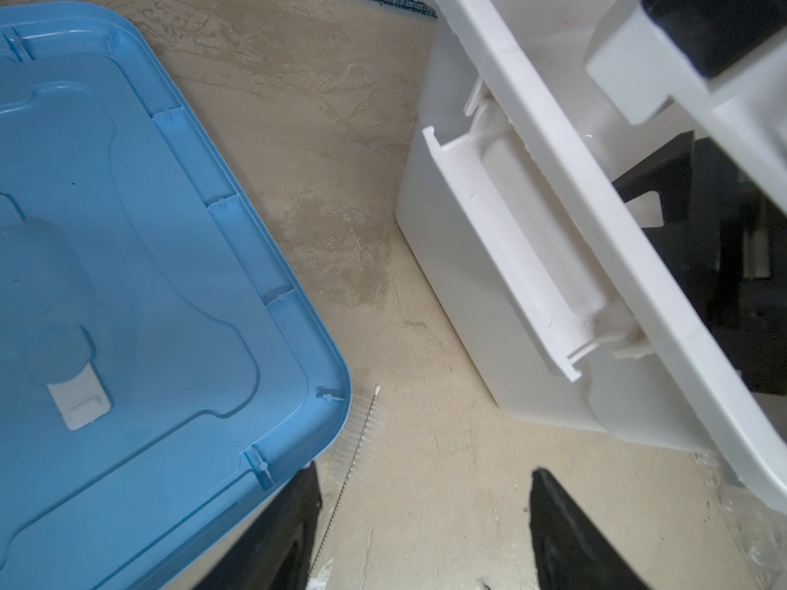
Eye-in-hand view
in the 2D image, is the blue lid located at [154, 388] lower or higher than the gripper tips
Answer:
Higher
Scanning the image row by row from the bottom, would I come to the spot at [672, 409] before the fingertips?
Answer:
No
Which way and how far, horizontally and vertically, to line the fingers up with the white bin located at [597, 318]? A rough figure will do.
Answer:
Right: 6 centimeters, then up: 3 centimeters
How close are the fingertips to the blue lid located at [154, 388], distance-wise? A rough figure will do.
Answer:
18 centimeters
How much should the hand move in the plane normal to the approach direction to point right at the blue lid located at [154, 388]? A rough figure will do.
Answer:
Left: 15 centimeters, then down: 4 centimeters
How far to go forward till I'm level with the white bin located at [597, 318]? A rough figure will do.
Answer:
4 centimeters
